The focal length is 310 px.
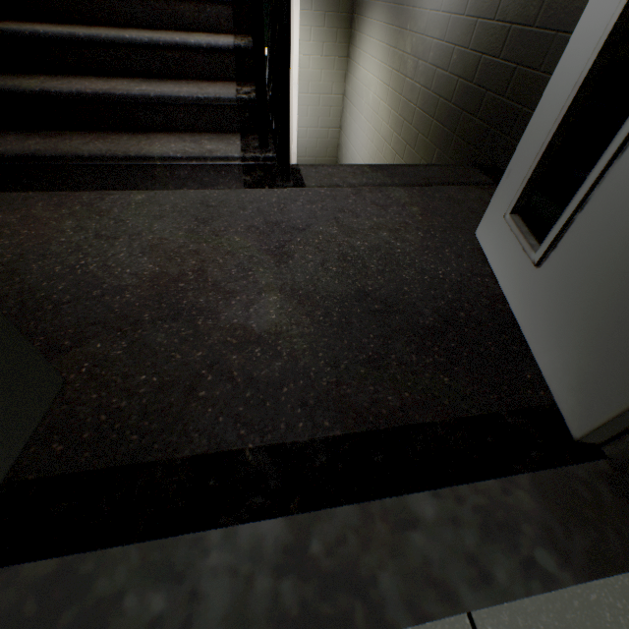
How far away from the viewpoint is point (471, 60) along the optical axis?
7.46 ft

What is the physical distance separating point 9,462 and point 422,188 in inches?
78.1

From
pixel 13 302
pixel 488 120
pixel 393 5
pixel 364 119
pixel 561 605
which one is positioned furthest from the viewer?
pixel 364 119

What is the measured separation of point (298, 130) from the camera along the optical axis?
5570 mm

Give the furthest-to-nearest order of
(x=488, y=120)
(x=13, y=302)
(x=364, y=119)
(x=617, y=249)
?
1. (x=364, y=119)
2. (x=488, y=120)
3. (x=13, y=302)
4. (x=617, y=249)

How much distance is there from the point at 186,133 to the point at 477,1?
222 centimetres

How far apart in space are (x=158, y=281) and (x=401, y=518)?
1025 millimetres

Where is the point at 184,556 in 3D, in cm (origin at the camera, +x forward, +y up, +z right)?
(60, -46, -25)

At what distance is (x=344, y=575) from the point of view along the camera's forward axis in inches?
23.3

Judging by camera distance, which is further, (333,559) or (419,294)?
(419,294)

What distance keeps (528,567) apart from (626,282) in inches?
25.2

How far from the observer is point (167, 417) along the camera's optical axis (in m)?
0.78

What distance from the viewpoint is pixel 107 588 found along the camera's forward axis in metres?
0.56

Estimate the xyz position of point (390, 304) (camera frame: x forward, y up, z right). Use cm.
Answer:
(111, 4, 27)

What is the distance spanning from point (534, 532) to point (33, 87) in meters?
2.45

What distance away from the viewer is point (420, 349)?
0.98m

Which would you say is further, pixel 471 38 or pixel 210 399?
pixel 471 38

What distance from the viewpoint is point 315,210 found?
5.05 feet

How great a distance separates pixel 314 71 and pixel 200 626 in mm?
6270

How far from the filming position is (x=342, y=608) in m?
0.56

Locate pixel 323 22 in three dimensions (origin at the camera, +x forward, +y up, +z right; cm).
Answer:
(460, 427, 14)

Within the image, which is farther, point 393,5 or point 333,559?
point 393,5

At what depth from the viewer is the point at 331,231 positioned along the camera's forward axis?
1418mm
